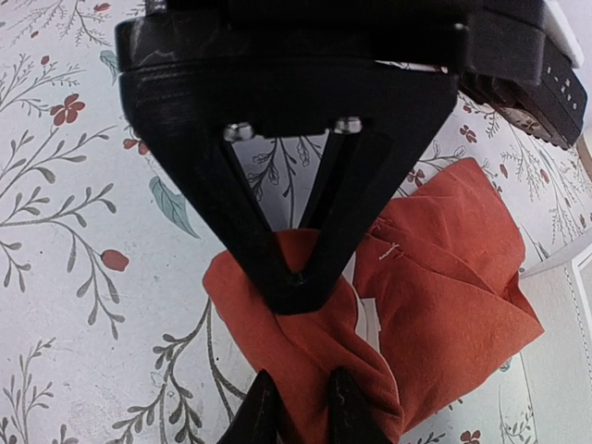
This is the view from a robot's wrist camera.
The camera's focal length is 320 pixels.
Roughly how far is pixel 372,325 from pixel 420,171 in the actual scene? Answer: About 3.8 inches, straight-line.
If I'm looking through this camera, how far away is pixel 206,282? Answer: I'd say 3.9 inches.
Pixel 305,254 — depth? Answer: Looks like 3.7 inches.
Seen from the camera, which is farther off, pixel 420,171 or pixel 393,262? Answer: Looks like pixel 420,171.
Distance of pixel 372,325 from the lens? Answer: I'd estimate 4.3 inches.
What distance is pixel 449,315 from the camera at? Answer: About 4.4 inches.
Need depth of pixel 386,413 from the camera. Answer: Roughly 3.3 inches.
